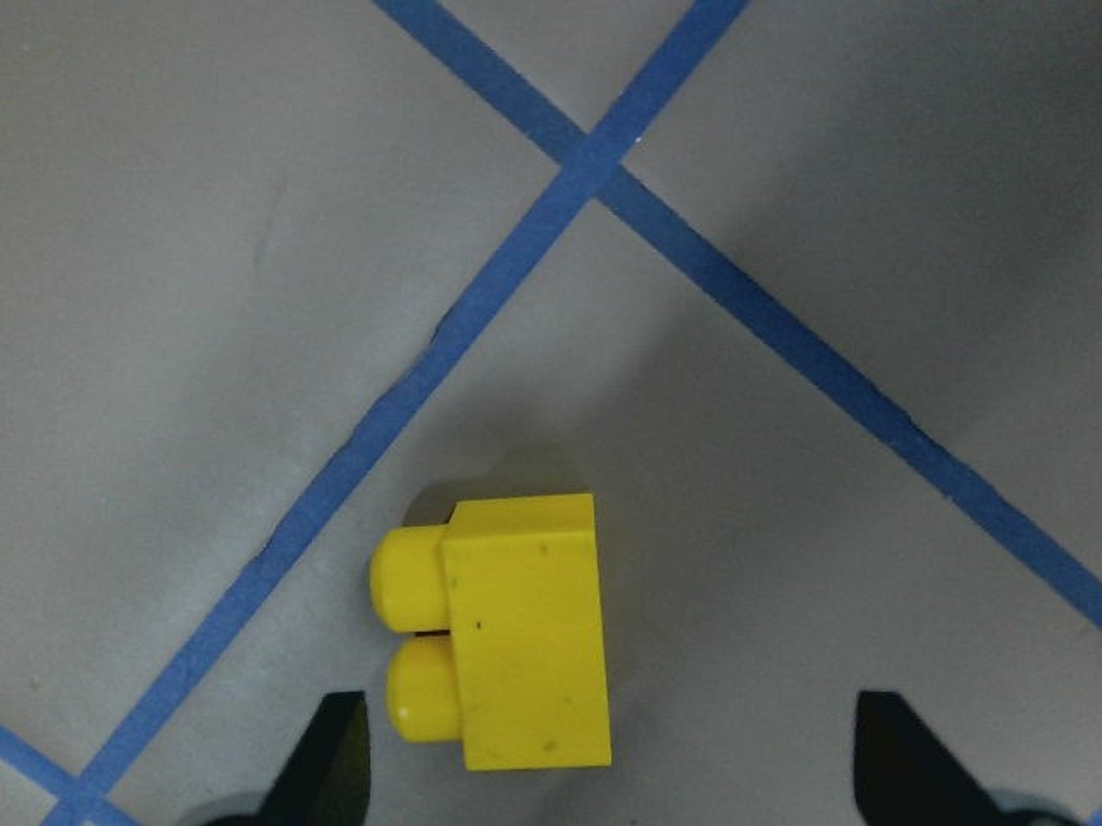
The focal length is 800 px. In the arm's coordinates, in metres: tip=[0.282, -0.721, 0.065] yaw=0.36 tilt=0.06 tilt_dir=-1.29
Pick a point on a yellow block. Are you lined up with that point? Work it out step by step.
Yellow block: at (519, 611)
Where the gripper would land: (609, 636)
Error right in the image: about -0.021 m
Error up in the image: about 0.007 m
Image right, in the arm's axes = (cos(yaw), sin(yaw)) = (cos(0.36), sin(0.36)) = (0.936, 0.352)
Image up, in the arm's axes = (-sin(yaw), cos(yaw)) = (-0.352, 0.936)
Move = error right * image right + error up * image up = -0.021 * (0.936, 0.352) + 0.007 * (-0.352, 0.936) = (-0.022, -0.001) m
Goal = tip + move = (0.282, -0.721) + (-0.022, -0.001) = (0.260, -0.722) m
Length of the move = sqrt((-0.022)^2 + (-0.001)^2) = 0.022 m
Lined up (within 0.02 m)? 0.022 >= 0.02, so no
